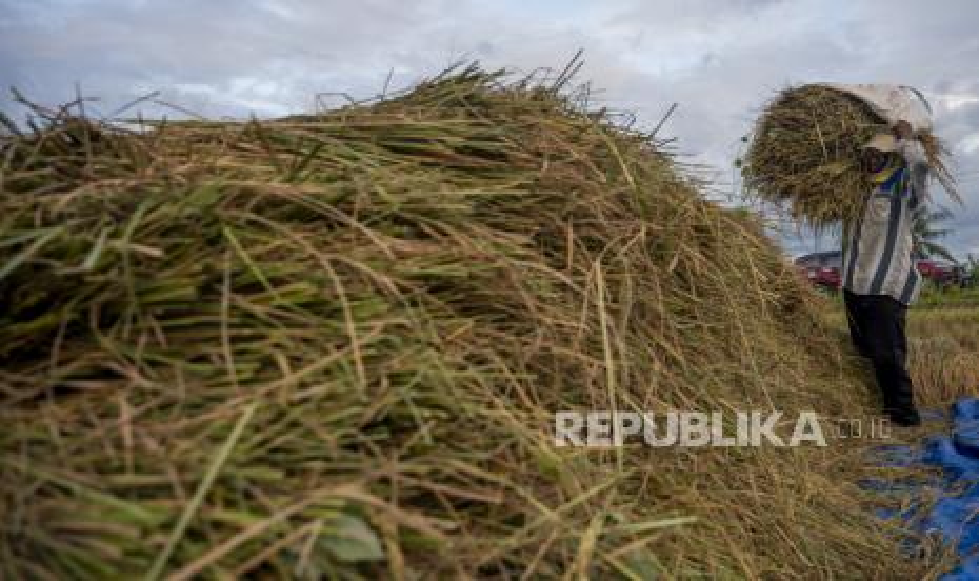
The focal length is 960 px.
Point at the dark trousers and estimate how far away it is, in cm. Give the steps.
Position in the image: (883, 348)
Edges: (866, 295), (908, 422)
Apparent span = √((908 - 866)² + (422 - 295)²) = 134 px
Actual span ≈ 68.8 cm
Depth = focal length · actual span / apparent span = 960 · 68.8 / 134 = 492.9 cm
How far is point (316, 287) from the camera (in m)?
2.361
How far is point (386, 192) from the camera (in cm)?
255.7
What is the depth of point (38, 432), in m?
2.137
